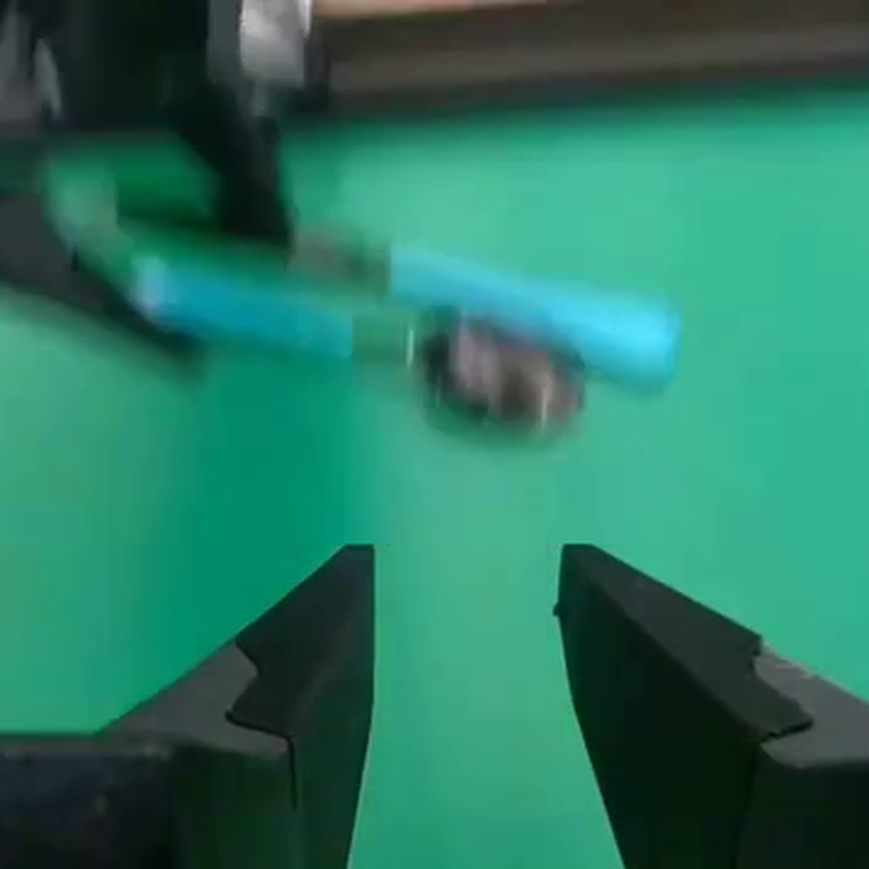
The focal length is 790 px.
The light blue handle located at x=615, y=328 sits 262 millimetres from the camera.
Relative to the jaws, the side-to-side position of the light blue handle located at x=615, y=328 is 63 millimetres to the right.
